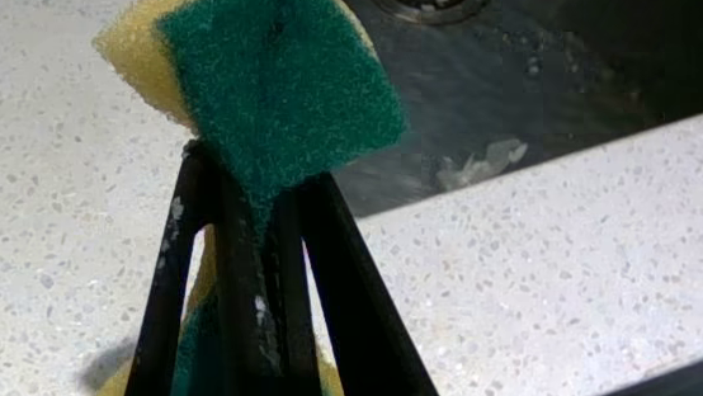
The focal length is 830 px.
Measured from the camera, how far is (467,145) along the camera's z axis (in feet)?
2.175

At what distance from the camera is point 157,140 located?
34.6cm

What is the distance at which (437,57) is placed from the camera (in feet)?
2.292

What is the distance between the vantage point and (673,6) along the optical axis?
0.763m

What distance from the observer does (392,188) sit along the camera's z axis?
2.065 feet

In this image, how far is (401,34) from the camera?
703 millimetres

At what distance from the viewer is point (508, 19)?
730 mm

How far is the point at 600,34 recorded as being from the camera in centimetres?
73.6

